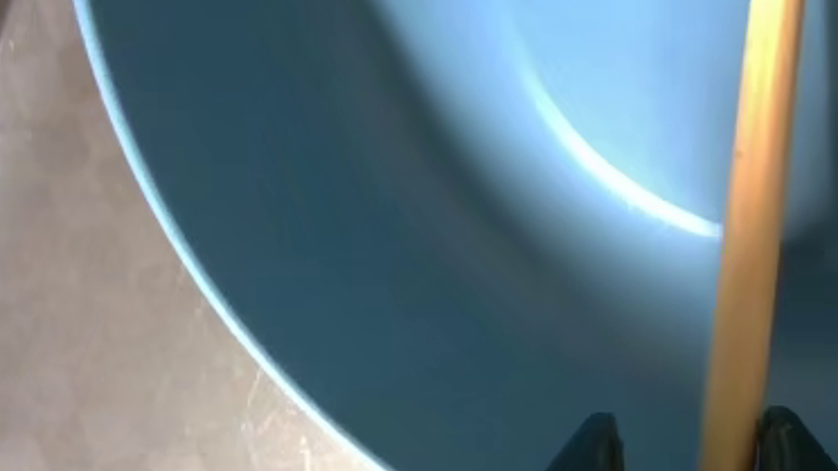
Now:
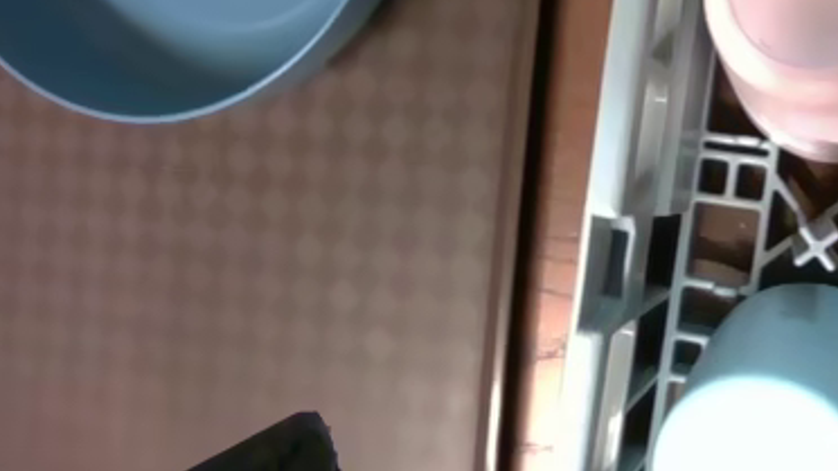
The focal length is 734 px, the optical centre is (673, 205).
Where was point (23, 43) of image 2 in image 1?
[235, 211]
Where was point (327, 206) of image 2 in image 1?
out of view
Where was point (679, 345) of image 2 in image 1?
out of view
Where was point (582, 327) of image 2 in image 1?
out of view
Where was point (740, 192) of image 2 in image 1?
out of view
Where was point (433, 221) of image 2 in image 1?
out of view
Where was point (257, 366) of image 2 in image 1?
out of view
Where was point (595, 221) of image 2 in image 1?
out of view
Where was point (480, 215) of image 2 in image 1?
out of view
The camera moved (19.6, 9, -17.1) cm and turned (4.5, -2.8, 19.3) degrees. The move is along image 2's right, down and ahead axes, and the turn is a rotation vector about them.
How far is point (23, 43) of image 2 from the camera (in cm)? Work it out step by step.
Match in image 1: (235, 211)
Lens distortion: too large to triangulate
Depth ≈ 27.7 cm
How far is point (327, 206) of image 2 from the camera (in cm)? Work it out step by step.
Match in image 1: out of view, so can't triangulate
Depth ≈ 30.7 cm
